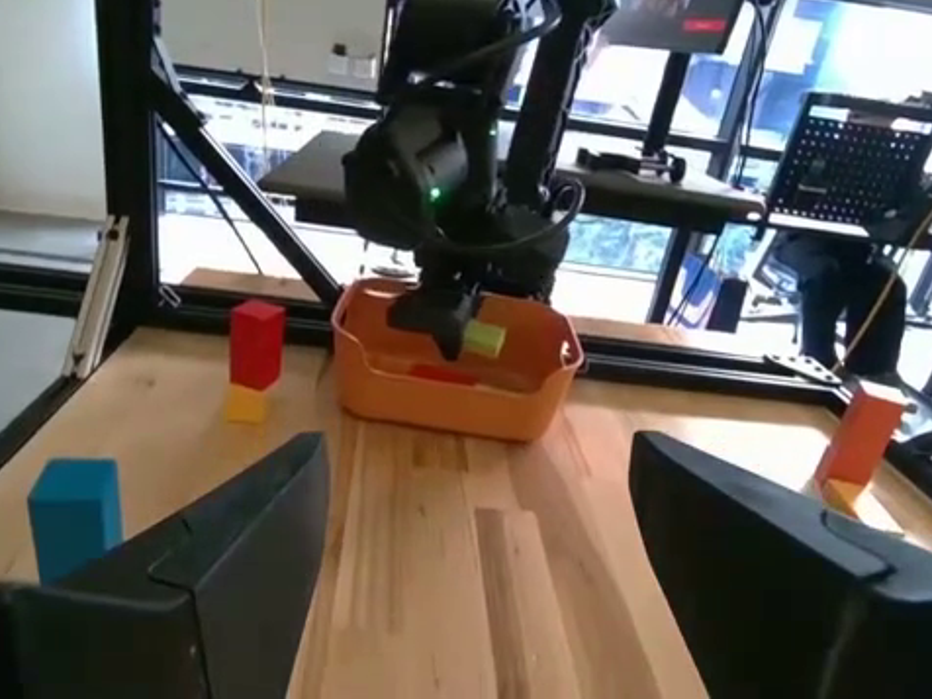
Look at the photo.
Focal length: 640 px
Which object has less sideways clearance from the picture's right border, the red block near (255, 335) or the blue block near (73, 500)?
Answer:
the red block
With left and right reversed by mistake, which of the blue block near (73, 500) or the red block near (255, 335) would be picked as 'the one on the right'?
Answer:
the blue block
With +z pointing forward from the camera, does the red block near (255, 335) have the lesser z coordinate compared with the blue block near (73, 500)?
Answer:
no
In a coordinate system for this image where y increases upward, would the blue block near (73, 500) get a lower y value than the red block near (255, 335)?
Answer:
yes
